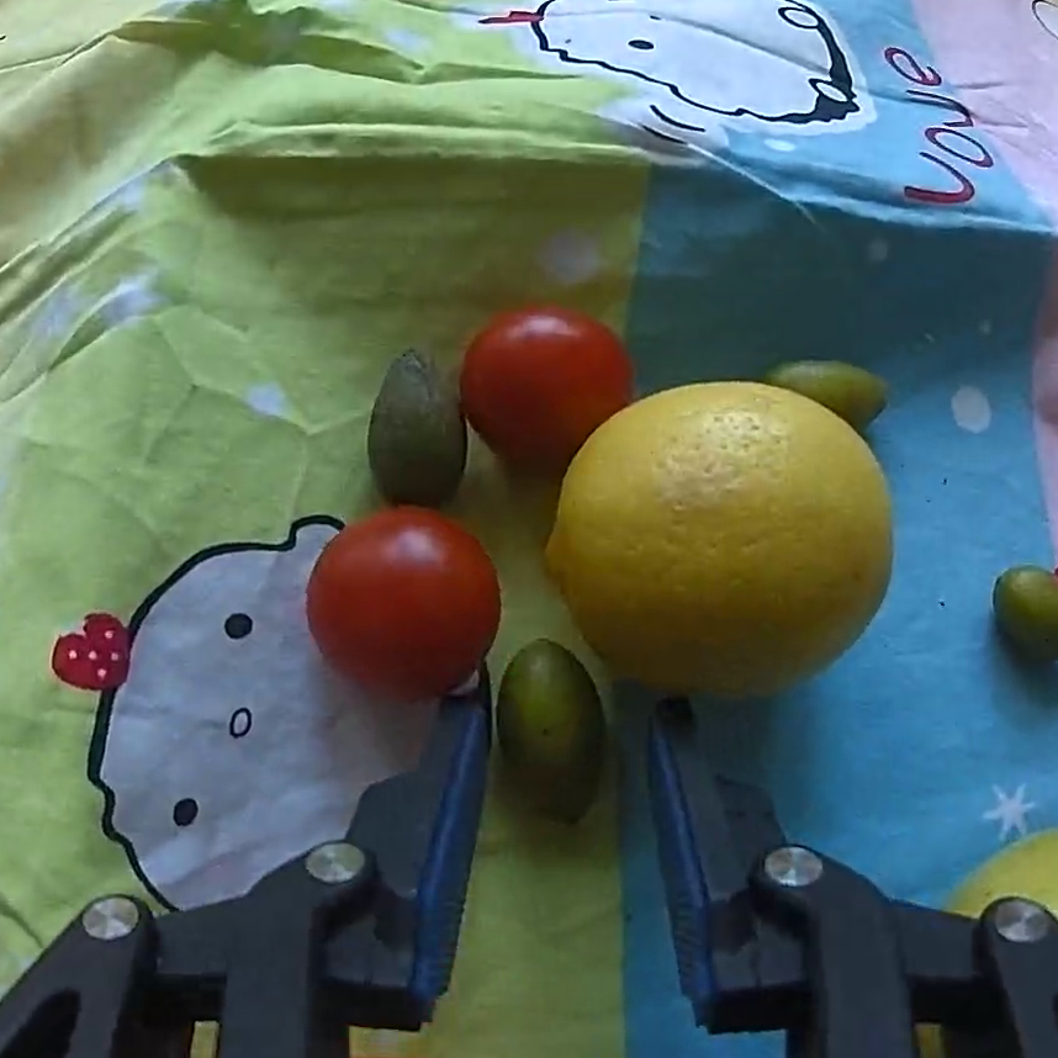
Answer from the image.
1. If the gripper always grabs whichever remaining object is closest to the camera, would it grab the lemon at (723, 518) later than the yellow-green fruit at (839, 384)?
no
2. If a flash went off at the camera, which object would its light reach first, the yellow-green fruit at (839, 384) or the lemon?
the lemon
